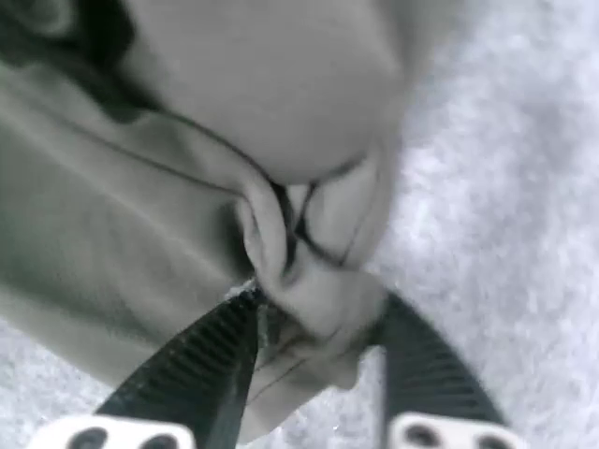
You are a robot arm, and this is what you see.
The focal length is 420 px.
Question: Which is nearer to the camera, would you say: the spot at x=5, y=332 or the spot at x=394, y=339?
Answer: The spot at x=394, y=339 is the nearer one.

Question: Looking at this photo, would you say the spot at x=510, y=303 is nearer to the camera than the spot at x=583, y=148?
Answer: no

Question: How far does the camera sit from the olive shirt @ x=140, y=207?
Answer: Approximately 12.0 centimetres.

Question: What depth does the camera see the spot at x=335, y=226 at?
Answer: Its depth is about 11.8 centimetres.

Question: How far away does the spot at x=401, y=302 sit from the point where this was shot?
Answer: The depth is 12.0 centimetres.

